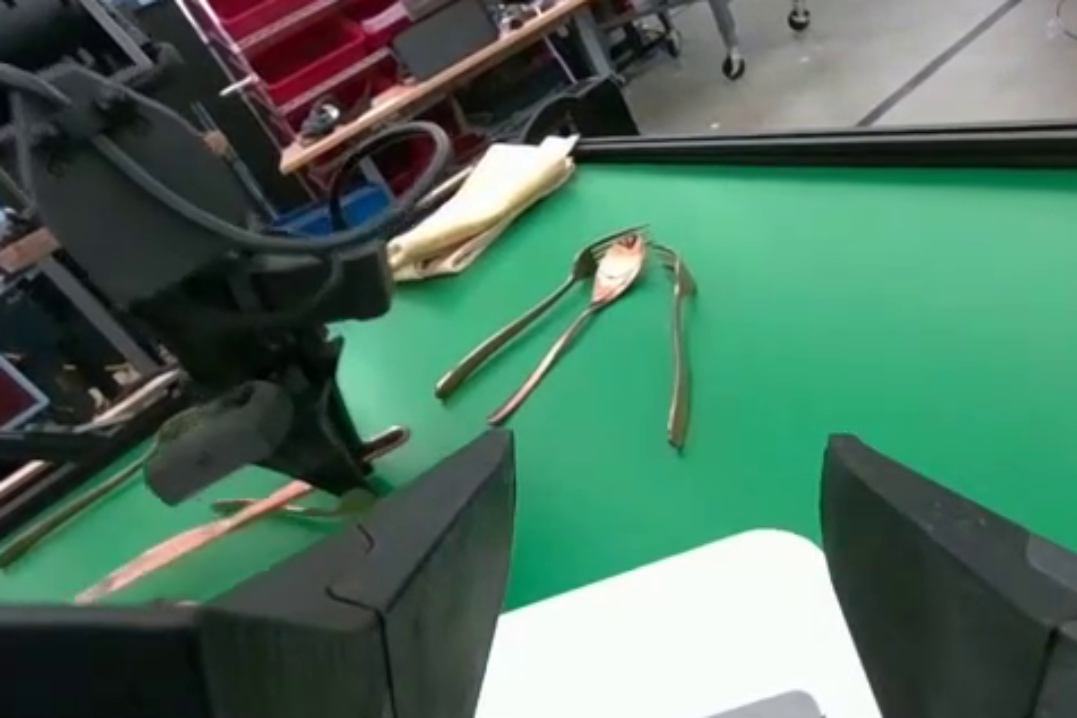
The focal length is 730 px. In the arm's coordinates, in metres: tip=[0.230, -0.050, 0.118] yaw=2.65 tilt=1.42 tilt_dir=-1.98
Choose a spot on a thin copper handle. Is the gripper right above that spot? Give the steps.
Thin copper handle: pixel (582, 318)
Spot straight below the gripper: below the picture
Offset right in the picture ≈ -0.091 m
Offset up in the picture ≈ 0.311 m
Picture right, in the arm's axes = (cos(yaw), sin(yaw)) = (cos(2.65), sin(2.65)) = (-0.882, 0.472)
Picture up, in the arm's axes = (-sin(yaw), cos(yaw)) = (-0.472, -0.882)
Move = offset right × picture right + offset up × picture up = -0.091 × (-0.882, 0.472) + 0.311 × (-0.472, -0.882) = (-0.067, -0.317) m
New position = tip + move = (0.230, -0.050) + (-0.067, -0.317) = (0.163, -0.367) m
Distance to move = √((-0.067)² + (-0.317)²) = 0.324 m
Lined up (within 0.02 m)? 0.324 ≥ 0.02, so no
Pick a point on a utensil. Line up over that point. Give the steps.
Utensil: pixel (618, 270)
Spot straight below the gripper: below the picture
Offset right in the picture ≈ -0.063 m
Offset up in the picture ≈ 0.340 m
Picture right, in the arm's axes = (cos(yaw), sin(yaw)) = (cos(2.65), sin(2.65)) = (-0.882, 0.472)
Picture up, in the arm's axes = (-sin(yaw), cos(yaw)) = (-0.472, -0.882)
Move = offset right × picture right + offset up × picture up = -0.063 × (-0.882, 0.472) + 0.340 × (-0.472, -0.882) = (-0.105, -0.330) m
New position = tip + move = (0.230, -0.050) + (-0.105, -0.330) = (0.125, -0.380) m
Distance to move = √((-0.105)² + (-0.330)²) = 0.346 m
Lined up before moving (within 0.02 m)? 0.346 ≥ 0.02, so no
